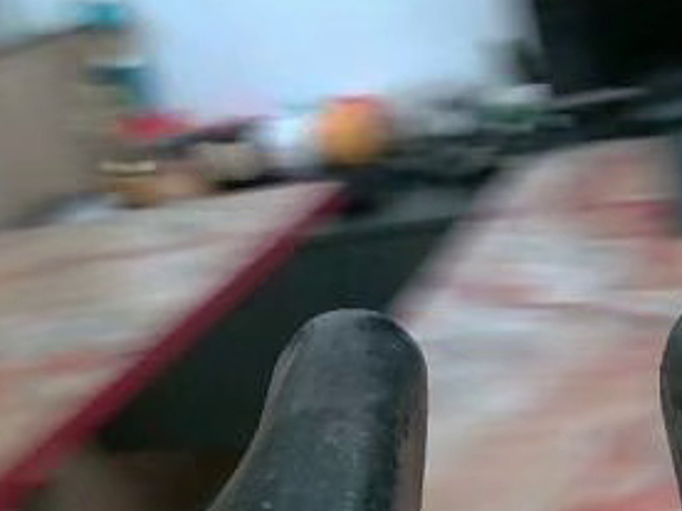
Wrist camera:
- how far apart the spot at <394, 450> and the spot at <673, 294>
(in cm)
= 48.0
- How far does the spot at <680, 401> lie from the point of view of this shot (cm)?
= 9.5
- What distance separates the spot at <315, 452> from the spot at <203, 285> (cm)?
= 75.7
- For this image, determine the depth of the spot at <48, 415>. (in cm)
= 64.8
